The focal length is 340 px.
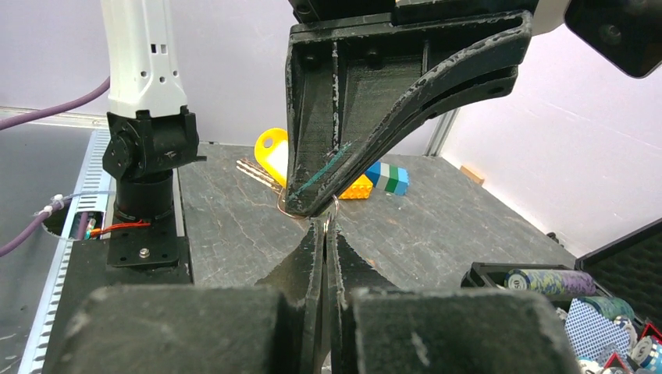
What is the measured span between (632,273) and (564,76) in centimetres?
42.4

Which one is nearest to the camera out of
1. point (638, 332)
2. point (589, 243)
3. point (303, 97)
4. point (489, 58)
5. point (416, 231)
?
point (489, 58)

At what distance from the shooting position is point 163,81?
1.133ft

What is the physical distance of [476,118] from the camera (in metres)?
0.898

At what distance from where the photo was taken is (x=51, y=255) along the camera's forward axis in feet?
1.143

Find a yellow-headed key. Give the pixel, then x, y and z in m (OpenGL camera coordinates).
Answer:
[271,149], at (-0.030, 0.020, -0.173)

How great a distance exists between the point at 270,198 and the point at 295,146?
40.0 centimetres

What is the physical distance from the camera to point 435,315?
3.2 centimetres

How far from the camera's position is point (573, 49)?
690 mm

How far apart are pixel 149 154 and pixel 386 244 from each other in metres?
0.349

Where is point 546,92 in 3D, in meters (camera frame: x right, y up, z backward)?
(0.479, 0.212, -0.740)

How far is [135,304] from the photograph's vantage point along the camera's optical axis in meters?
0.032

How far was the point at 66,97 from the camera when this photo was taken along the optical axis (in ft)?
1.935

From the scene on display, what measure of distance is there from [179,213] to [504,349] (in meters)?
0.481

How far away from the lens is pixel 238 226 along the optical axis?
468mm

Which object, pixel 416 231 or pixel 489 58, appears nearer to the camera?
pixel 489 58

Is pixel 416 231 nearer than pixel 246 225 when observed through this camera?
No

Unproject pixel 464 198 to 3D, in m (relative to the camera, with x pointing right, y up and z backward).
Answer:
(0.305, -0.023, -0.758)
